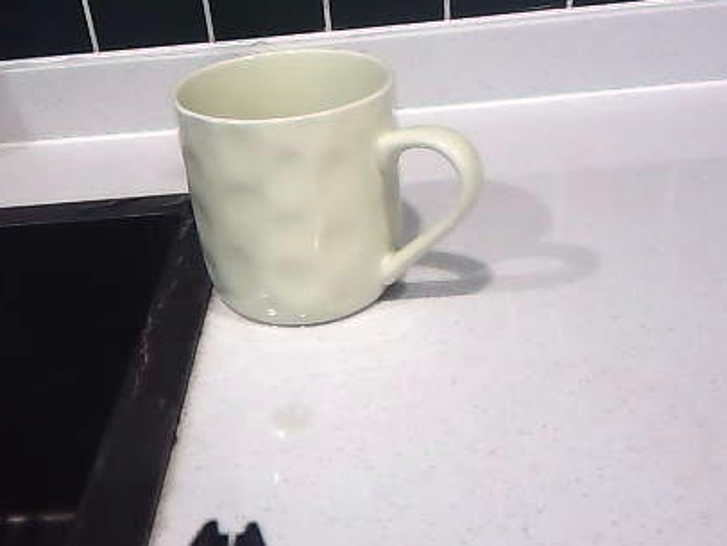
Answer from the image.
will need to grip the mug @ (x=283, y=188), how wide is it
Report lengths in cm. 11.3 cm wide.
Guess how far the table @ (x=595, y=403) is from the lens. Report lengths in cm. 27.5 cm, roughly.
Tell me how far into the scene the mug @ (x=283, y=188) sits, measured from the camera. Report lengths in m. 0.297 m, roughly.
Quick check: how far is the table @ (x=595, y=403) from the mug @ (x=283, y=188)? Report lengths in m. ~0.131 m
